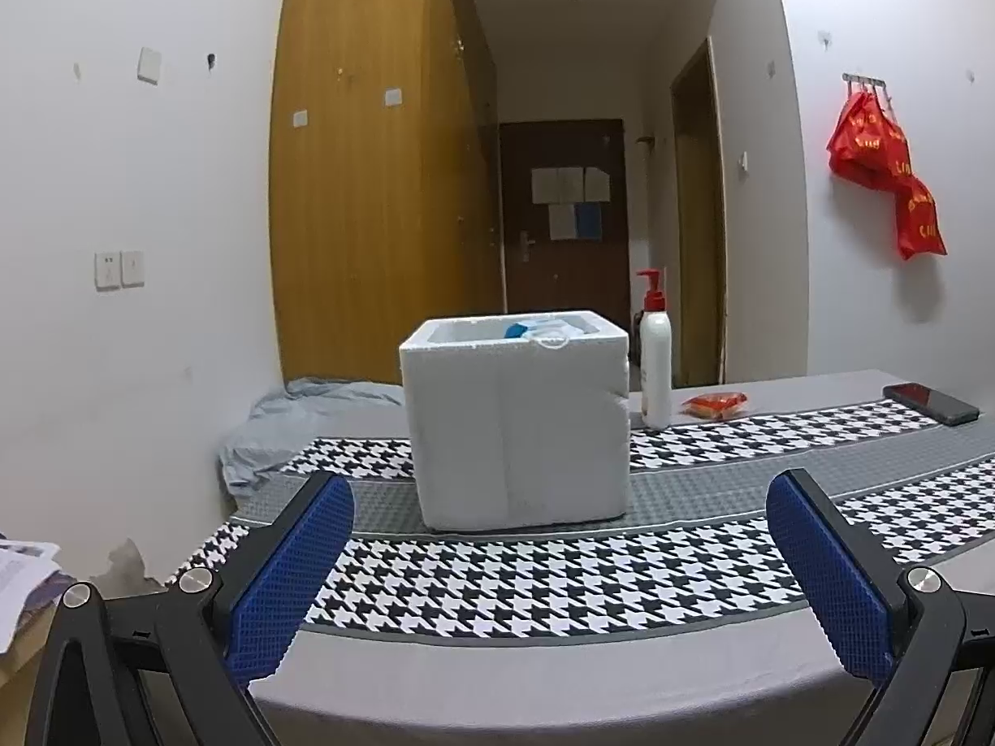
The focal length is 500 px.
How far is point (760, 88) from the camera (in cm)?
170.2
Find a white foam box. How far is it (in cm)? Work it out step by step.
Position in the image: (521, 430)
Edge pixels: (409, 427), (628, 415)
Size in the image = √((628 - 409)² + (427 - 415)²) = 219 px
Actual size ≈ 17.3 cm
Distance = focal length × actual size / size in the image = 500 × 17.3 / 219 = 39.5 cm
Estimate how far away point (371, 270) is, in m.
1.594
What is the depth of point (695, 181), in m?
2.939
